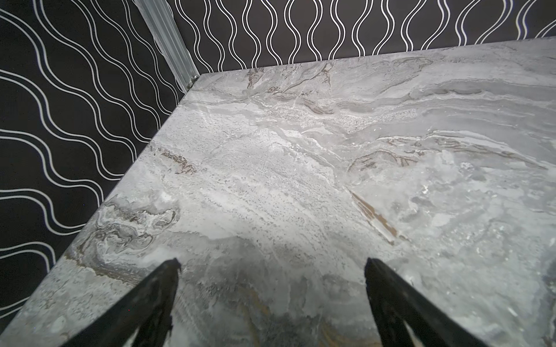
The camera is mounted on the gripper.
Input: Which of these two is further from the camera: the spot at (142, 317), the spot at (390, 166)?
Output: the spot at (390, 166)
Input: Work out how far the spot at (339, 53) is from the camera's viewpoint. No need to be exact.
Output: approx. 39 centimetres
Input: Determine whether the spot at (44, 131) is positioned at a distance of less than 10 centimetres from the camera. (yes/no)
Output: no
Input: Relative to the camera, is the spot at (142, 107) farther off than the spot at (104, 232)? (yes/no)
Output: yes
